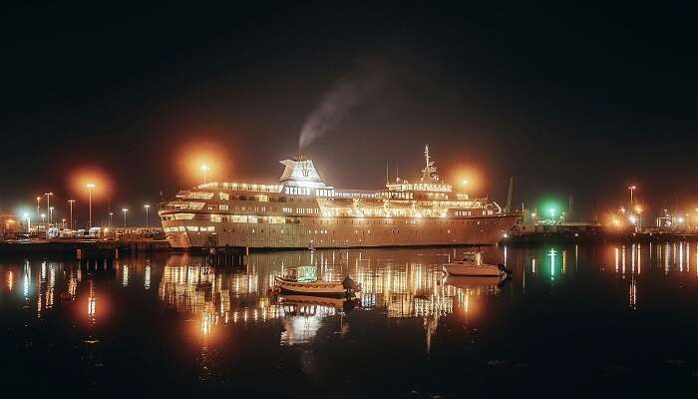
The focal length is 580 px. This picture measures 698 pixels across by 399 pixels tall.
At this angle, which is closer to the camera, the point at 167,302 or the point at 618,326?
the point at 618,326

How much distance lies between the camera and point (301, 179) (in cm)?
7331

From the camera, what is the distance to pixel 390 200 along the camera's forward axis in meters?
78.8

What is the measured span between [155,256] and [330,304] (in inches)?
1496

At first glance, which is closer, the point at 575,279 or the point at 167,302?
the point at 167,302

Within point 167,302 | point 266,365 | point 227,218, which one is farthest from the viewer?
point 227,218

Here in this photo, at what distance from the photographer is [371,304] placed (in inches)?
1283

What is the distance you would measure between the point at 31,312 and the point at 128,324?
698 centimetres

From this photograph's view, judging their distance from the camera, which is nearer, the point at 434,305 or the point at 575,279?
the point at 434,305

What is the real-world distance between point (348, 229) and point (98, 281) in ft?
121

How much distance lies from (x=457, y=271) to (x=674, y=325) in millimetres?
19739

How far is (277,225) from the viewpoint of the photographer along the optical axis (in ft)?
232

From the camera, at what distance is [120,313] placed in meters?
30.4

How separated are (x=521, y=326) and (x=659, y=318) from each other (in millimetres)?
8184

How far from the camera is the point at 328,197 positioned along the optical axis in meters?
74.6

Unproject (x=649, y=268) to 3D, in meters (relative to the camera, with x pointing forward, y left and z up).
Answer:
(56.81, -29.24, -6.74)

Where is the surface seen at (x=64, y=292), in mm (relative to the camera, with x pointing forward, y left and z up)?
(36406, 17741, -5810)

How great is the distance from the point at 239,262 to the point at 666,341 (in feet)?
127

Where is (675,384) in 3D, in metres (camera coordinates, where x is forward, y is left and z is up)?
(19.36, -10.82, -6.13)

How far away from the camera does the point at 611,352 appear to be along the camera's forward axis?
76.3 ft

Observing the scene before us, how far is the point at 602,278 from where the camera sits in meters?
47.7

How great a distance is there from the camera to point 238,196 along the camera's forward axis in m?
68.1

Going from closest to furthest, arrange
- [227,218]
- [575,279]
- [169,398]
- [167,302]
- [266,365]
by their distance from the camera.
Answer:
[169,398] → [266,365] → [167,302] → [575,279] → [227,218]
